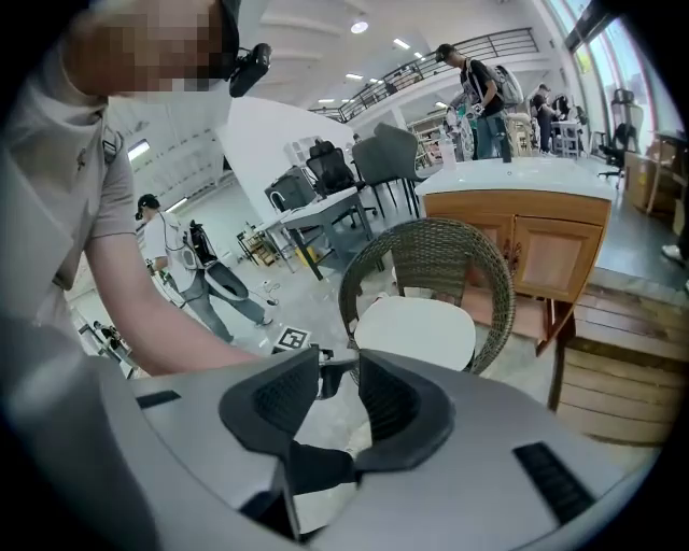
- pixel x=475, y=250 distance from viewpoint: 37.6 cm
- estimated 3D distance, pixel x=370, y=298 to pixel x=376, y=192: 115.9 cm
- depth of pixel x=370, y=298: 129.7 cm
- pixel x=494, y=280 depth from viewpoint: 31.2 cm
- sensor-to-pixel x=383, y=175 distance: 137.2 cm
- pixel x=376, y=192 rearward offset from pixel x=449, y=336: 123.2 cm
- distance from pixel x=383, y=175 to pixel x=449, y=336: 144.7 cm
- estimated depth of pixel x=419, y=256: 55.2 cm
